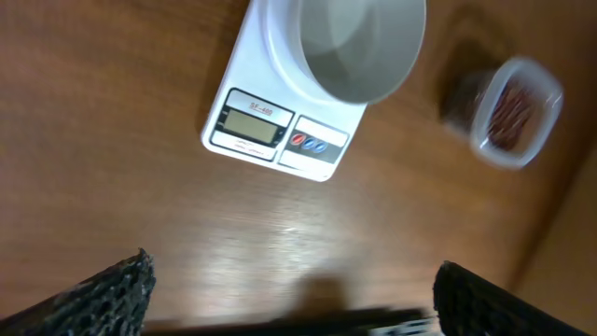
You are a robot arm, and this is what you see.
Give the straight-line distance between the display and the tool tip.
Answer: About 205 mm
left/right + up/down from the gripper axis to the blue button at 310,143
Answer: Right: 12 mm, then down: 44 mm
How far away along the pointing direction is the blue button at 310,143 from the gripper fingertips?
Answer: About 226 mm
